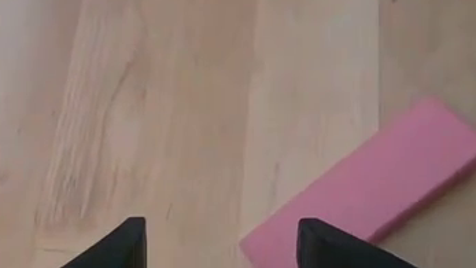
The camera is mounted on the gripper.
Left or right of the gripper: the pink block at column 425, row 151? That's right.
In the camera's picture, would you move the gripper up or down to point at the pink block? Up, in its own frame.
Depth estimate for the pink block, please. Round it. Roughly 13 centimetres.
